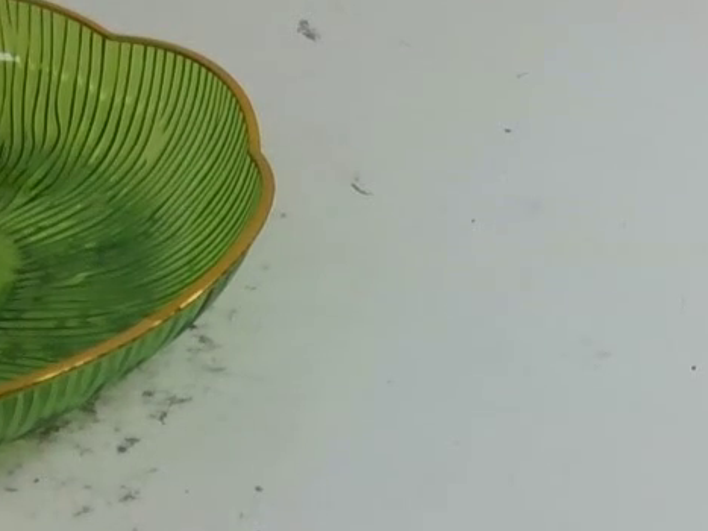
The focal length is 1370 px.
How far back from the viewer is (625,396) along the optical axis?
36.9 centimetres

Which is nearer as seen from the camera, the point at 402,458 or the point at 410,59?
the point at 402,458

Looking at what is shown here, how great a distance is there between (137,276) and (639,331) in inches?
5.56

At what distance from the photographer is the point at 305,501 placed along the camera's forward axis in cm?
32.7

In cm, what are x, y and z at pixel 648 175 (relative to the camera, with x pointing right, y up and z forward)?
(10.2, 3.2, 47.3)

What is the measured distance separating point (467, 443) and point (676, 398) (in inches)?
2.52

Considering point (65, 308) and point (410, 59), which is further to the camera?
point (410, 59)

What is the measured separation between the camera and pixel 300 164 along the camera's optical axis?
0.466 m

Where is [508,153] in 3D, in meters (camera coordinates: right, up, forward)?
(0.053, 0.039, 0.479)

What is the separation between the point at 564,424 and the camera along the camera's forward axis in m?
0.358

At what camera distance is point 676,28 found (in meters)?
0.581

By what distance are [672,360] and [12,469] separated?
17.7cm

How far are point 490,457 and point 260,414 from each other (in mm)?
59

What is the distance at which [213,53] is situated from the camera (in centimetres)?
52.7

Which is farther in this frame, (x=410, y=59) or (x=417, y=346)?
(x=410, y=59)

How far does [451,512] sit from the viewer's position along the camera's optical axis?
12.86 inches

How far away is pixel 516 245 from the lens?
429 mm

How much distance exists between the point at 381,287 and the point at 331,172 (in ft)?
0.231

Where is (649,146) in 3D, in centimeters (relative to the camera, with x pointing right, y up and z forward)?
(10.6, 4.4, 49.2)

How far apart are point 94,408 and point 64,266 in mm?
55

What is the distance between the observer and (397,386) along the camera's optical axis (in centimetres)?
36.6
